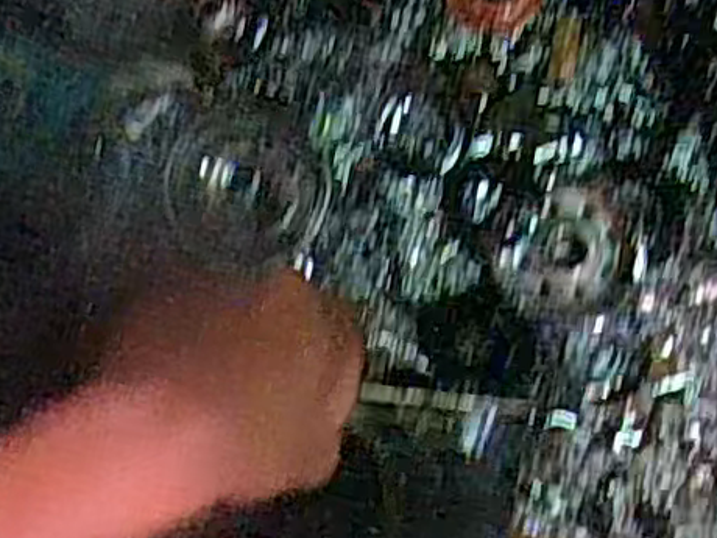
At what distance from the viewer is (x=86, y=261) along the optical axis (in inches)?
18.08

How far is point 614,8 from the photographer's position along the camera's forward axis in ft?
1.612

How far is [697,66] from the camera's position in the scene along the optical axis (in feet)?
1.618

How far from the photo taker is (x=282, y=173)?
0.482 meters

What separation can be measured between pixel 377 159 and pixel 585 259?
10.7 centimetres

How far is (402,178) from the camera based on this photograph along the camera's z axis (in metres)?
0.487

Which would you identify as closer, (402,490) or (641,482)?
(402,490)

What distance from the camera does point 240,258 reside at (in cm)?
47.5

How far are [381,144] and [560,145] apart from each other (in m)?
0.084

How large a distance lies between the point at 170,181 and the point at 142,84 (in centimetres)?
4.6

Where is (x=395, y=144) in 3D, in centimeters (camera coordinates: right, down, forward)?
(1.7, -5.8, 48.7)

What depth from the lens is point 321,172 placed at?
48.3cm

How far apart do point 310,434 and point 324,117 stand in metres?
0.165

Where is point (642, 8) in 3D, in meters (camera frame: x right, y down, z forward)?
(0.136, -0.125, 0.493)

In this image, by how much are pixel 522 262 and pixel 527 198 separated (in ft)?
0.098

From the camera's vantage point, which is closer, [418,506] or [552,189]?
[418,506]

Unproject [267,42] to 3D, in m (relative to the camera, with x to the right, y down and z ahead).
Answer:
(-0.042, -0.105, 0.487)

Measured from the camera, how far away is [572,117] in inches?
19.14

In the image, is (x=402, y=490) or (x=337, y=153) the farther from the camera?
(x=337, y=153)

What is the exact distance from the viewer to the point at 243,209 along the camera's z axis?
1.569ft

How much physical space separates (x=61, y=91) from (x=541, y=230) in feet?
0.739
